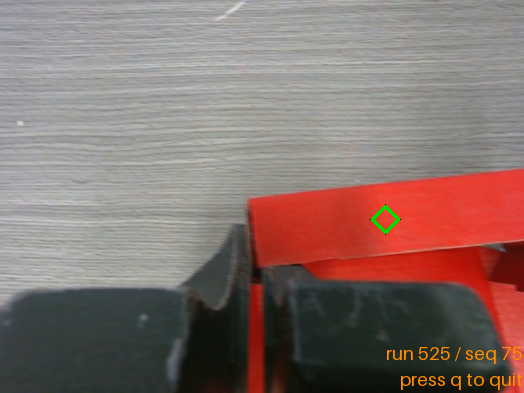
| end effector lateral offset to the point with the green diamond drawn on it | Right: 0.04 m |
